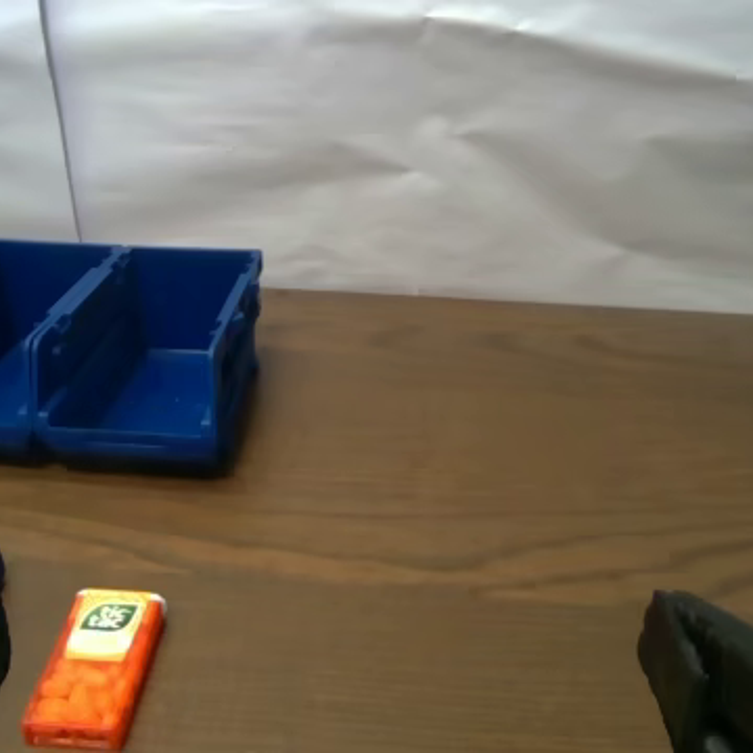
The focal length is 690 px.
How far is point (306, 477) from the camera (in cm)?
39.1
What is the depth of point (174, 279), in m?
0.485
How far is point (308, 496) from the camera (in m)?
0.379
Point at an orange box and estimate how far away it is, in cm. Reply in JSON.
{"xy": [86, 697], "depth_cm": 25.4}
